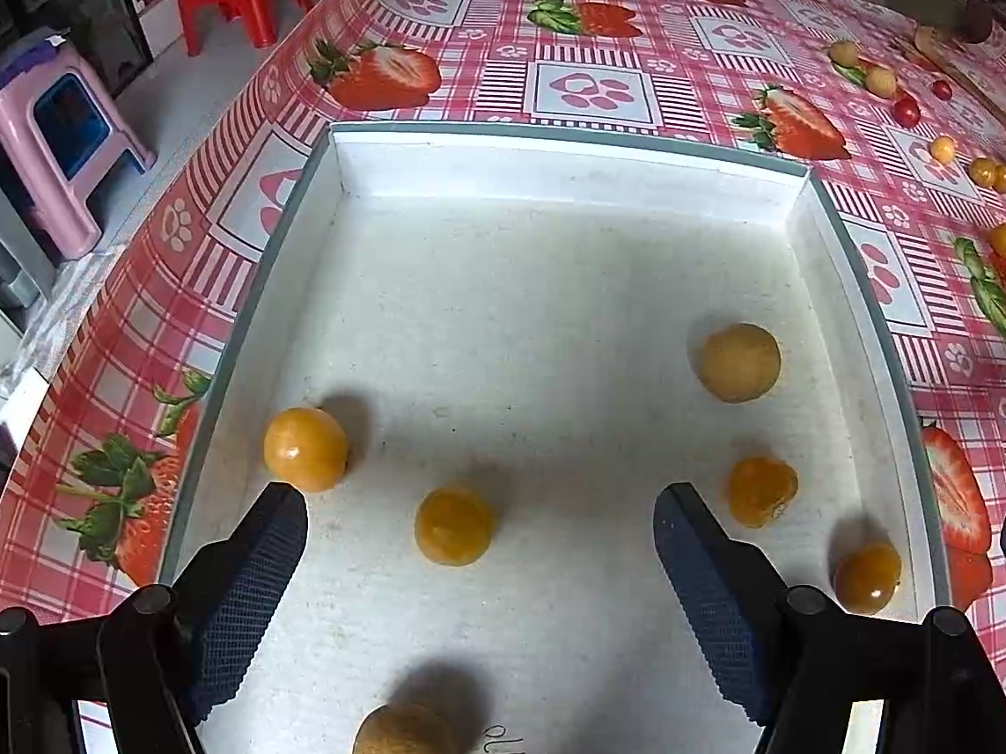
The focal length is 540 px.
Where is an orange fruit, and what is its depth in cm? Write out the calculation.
Position in the image: (454, 524)
Edge pixels: (440, 564), (467, 487)
Apparent span = √((467 − 440)² + (564 − 487)²) = 82 px
True span ≈ 2.1 cm
Depth = focal length × true span / apparent span = 540 × 2.1 / 82 = 13.8 cm
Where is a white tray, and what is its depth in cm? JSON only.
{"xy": [865, 310], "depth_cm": 15.5}
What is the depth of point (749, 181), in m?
0.20
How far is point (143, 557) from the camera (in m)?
0.14
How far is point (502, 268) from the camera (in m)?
0.20
